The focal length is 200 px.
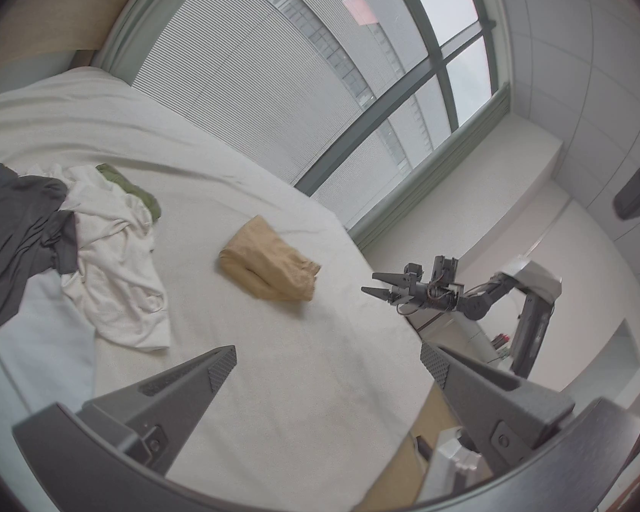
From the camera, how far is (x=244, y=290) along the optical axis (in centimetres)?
39.9

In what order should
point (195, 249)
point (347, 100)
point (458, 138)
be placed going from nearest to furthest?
point (195, 249)
point (347, 100)
point (458, 138)

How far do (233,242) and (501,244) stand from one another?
2.925m

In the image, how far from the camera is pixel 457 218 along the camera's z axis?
5.722 ft

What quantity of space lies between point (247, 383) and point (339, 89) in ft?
5.214

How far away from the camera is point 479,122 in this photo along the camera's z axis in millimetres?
1421

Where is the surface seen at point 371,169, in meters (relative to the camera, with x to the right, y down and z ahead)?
(0.448, -0.751, 1.602)

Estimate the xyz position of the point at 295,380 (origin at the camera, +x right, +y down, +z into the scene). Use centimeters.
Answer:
(-4.7, 23.3, 33.4)

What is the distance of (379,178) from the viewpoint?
1.708 m

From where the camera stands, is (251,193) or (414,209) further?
(414,209)

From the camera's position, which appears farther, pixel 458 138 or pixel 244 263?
pixel 458 138

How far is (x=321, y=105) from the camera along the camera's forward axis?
1.134m

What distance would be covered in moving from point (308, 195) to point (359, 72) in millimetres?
1002

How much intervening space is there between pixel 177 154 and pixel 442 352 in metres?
0.761

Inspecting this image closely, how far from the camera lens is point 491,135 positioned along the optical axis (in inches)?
62.01

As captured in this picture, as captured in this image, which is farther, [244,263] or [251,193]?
[251,193]

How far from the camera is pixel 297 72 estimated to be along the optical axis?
909 millimetres

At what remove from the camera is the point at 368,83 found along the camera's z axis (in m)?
1.108

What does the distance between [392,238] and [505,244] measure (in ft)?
5.118

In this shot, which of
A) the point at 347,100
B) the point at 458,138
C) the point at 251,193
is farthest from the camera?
the point at 458,138

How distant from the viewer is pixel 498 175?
1.530 meters

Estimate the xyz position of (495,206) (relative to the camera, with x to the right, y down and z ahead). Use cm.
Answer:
(178.3, -49.0, 154.3)

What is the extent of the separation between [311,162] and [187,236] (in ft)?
4.277
